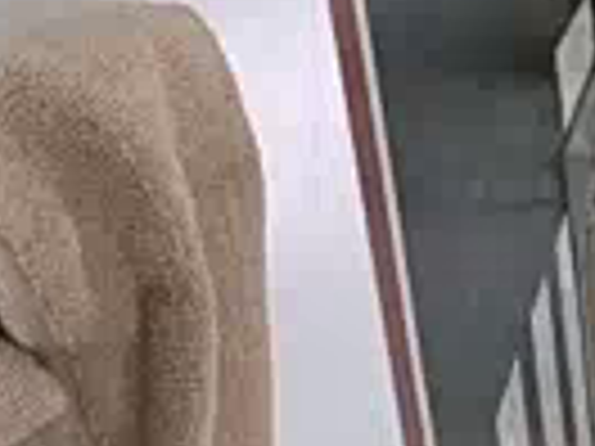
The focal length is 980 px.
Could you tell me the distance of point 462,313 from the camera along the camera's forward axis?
4.18m

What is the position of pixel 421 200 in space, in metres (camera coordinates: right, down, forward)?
(0.426, -0.086, 3.694)

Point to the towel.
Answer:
(114, 200)

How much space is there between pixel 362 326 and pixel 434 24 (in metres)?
3.54

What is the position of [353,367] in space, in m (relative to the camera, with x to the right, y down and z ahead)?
(0.026, 0.074, 0.522)

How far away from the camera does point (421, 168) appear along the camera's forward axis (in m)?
3.71

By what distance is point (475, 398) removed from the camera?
432.4 cm

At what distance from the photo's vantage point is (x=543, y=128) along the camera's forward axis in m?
6.08

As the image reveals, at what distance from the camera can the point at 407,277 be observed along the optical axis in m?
3.50

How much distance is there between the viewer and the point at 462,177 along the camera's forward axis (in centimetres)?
426.4

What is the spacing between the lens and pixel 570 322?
6481 mm

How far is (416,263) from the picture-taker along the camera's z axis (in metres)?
3.63

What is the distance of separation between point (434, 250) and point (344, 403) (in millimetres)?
3362
